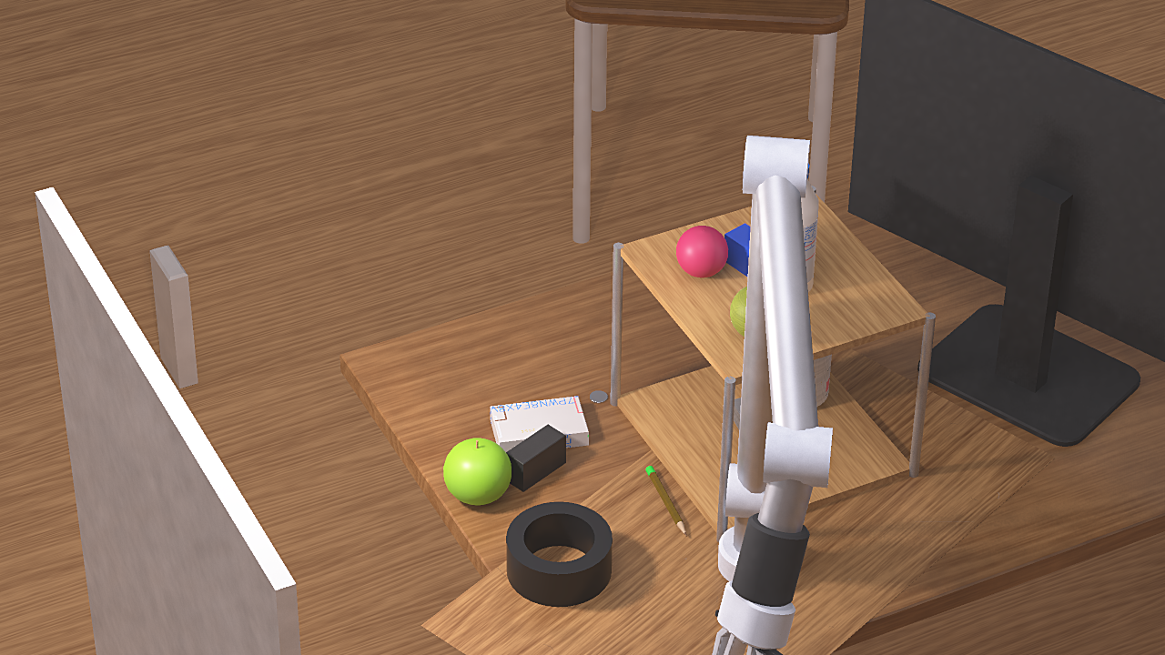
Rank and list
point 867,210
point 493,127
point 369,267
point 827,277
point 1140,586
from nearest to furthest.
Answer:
1. point 827,277
2. point 867,210
3. point 1140,586
4. point 369,267
5. point 493,127

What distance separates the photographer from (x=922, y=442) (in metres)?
3.367

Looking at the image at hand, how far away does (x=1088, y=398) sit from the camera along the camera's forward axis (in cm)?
341.4

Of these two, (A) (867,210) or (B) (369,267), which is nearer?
(A) (867,210)

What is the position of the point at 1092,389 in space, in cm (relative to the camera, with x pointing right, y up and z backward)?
(58.8, -7.2, -342.7)

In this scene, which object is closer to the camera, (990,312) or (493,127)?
(990,312)

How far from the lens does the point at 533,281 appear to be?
15.745ft

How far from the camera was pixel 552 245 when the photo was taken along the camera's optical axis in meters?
4.875

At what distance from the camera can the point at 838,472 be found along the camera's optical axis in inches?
130.34

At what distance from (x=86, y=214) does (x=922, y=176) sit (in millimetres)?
1946

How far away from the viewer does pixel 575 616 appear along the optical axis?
3144 millimetres

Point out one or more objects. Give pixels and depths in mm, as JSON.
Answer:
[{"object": "monitor", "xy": [1018, 206], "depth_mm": 3294}, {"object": "block", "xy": [537, 457], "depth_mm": 3284}]

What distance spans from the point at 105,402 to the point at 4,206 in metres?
1.887

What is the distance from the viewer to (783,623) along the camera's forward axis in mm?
2790

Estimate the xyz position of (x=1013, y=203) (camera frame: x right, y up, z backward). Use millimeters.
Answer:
(483, 139, -3334)

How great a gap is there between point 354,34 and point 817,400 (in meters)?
2.173

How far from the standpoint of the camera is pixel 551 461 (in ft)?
10.857

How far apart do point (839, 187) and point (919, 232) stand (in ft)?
5.110
